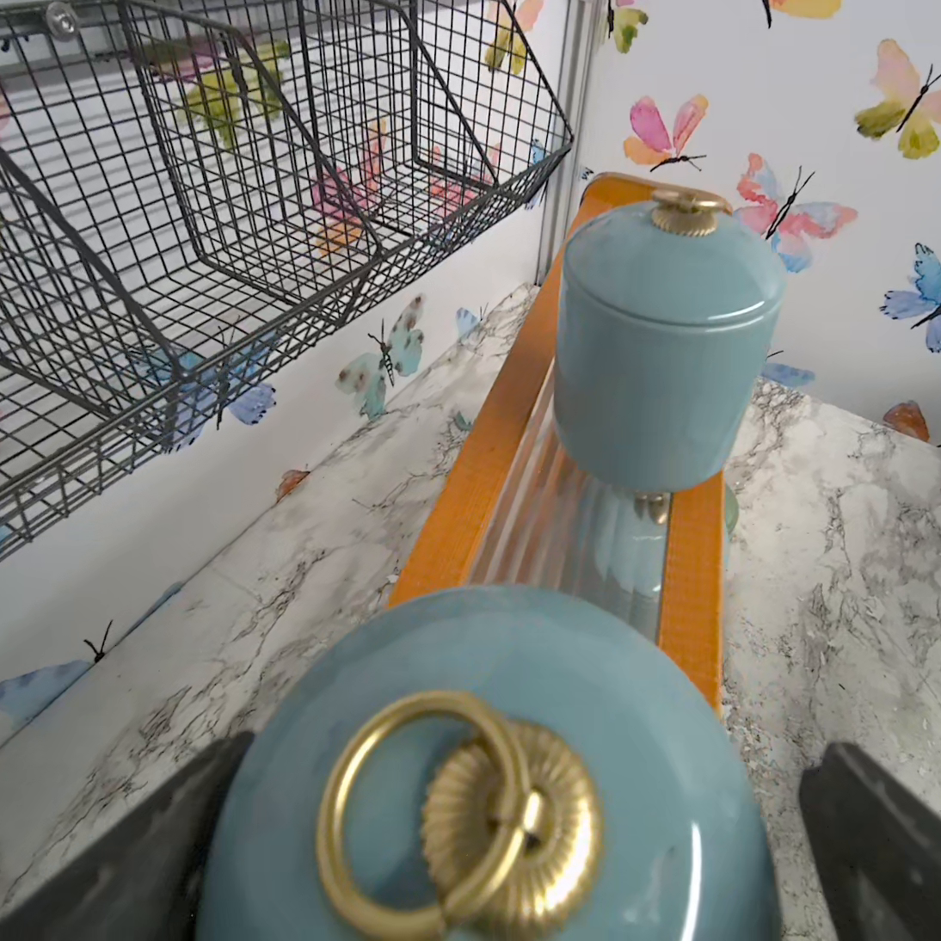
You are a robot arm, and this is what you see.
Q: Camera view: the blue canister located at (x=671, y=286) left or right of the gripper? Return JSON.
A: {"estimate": "right"}
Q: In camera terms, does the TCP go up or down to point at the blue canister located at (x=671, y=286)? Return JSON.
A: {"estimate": "up"}
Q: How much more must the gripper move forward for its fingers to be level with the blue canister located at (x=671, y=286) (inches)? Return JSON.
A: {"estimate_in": 4.7}
